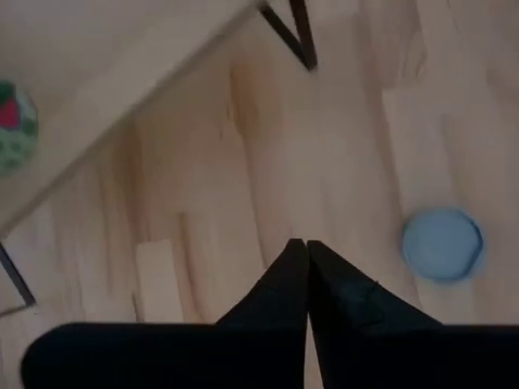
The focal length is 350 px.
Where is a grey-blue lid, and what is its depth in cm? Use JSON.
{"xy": [443, 235], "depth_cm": 29.2}
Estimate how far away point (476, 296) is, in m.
0.311
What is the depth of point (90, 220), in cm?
38.1
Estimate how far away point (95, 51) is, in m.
0.216
